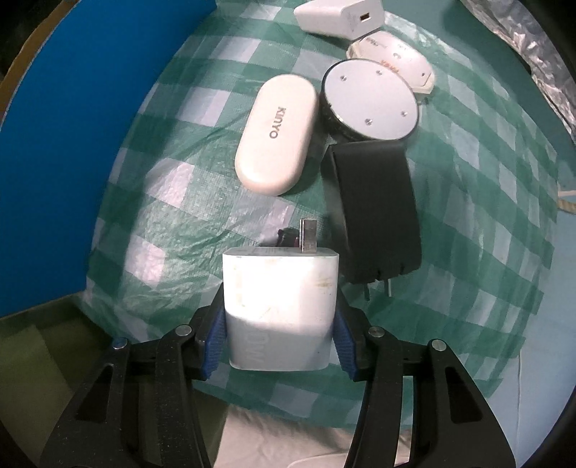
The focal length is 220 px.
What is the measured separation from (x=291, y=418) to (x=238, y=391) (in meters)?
0.052

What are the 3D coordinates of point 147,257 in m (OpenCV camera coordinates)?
(-0.093, 0.018, 0.137)

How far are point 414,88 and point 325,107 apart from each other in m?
0.071

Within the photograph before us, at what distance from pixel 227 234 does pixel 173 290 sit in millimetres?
56

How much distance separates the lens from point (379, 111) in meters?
0.098

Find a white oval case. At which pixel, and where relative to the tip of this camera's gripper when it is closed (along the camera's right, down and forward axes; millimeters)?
[277,133], offset (-2, -87, -25)

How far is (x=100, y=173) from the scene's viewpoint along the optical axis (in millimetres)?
124

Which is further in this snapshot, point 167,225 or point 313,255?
point 167,225

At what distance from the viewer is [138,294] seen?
13.8cm

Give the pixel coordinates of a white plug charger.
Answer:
(281, 306)

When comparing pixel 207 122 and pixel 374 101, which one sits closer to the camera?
pixel 374 101

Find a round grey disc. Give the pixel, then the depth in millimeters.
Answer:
[370, 104], 99 millimeters

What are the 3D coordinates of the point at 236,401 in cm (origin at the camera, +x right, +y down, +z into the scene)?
(-3.4, 13.3, 13.6)

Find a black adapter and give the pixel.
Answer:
(376, 212)

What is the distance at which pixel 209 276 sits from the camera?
0.443ft

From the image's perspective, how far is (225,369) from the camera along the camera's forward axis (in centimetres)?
13.6

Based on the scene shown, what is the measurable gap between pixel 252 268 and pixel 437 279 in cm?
12.9

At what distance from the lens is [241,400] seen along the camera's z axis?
136 mm

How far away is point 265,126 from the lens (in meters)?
0.105

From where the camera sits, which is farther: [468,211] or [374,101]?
[468,211]

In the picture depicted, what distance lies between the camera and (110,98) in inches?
3.88
